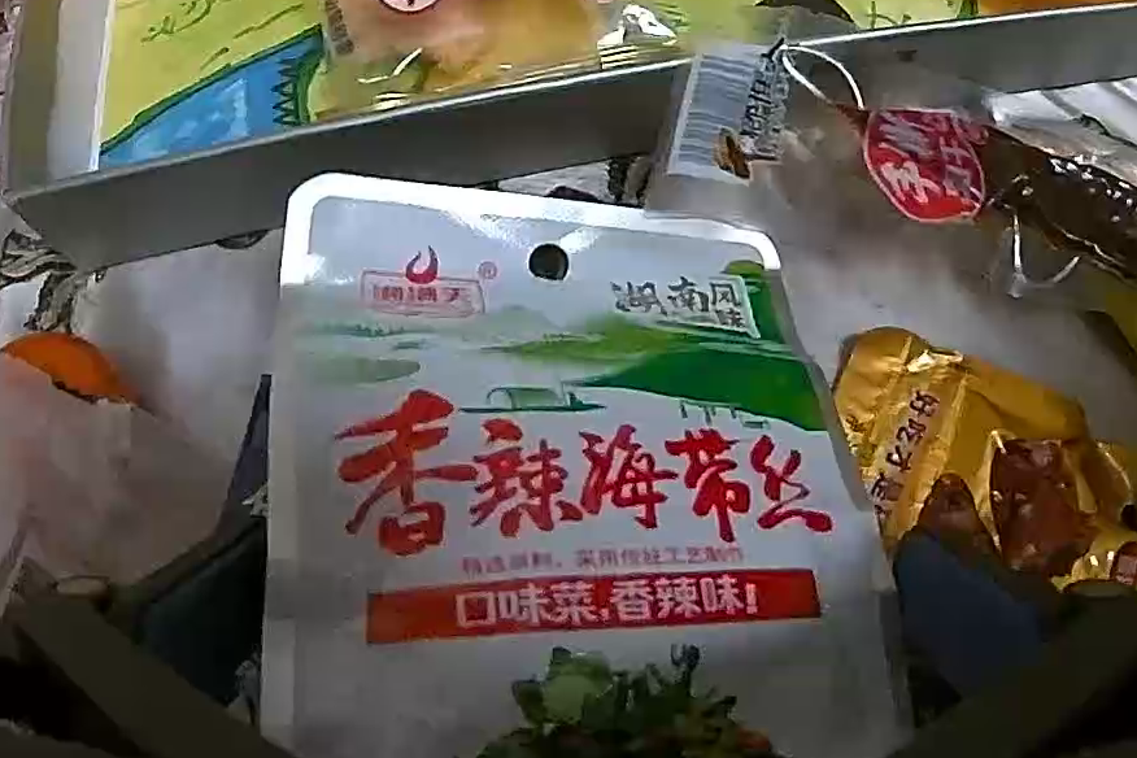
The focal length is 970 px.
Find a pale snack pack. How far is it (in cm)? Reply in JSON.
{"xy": [552, 421], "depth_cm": 14.7}
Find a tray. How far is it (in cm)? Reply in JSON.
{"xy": [104, 216], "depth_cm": 18.7}
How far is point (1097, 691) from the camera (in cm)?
7.1
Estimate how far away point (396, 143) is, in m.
0.187
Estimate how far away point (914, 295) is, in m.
0.185
